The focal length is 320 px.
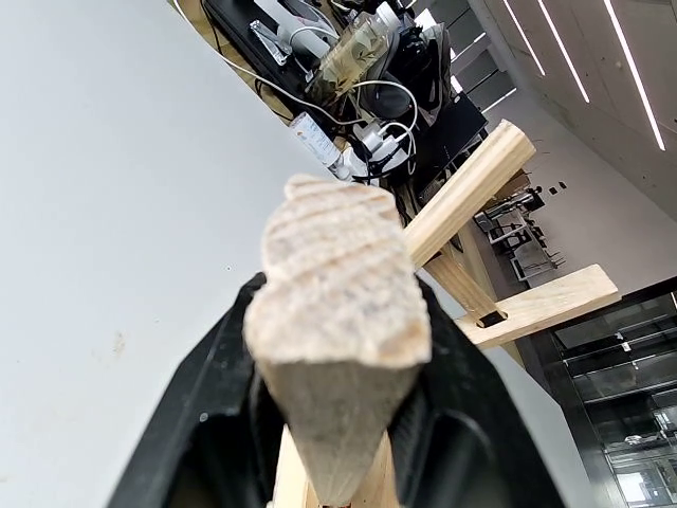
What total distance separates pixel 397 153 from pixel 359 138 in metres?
0.084

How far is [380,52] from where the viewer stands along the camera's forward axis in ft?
1.689

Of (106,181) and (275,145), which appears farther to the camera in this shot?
(275,145)

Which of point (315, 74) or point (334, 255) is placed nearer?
point (334, 255)

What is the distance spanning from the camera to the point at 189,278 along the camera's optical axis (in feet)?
0.801

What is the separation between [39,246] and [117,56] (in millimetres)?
213

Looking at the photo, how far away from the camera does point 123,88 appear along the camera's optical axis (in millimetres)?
280

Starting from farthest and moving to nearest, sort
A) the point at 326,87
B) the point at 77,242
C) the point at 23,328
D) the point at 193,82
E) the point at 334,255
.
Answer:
the point at 326,87
the point at 193,82
the point at 77,242
the point at 23,328
the point at 334,255

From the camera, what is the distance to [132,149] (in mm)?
260

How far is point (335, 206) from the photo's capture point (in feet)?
0.242

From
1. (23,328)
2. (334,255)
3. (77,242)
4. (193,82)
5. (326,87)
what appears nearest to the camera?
(334,255)

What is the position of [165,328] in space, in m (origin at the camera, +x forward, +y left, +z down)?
(0.214, 0.114, 0.044)

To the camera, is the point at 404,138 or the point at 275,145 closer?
the point at 275,145

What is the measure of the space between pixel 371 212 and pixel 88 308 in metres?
0.193

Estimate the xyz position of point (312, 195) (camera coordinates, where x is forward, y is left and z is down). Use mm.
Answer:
(75, 6, -16)

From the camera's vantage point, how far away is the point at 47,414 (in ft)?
0.500

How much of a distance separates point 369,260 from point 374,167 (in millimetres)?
599

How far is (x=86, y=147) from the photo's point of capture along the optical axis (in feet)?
0.759

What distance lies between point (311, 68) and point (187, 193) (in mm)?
435

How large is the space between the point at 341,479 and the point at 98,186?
0.797 feet

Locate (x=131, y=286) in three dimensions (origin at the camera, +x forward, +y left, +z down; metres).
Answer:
(0.211, 0.134, 0.016)

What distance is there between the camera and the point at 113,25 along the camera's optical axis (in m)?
0.307

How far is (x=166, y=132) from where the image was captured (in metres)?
0.295
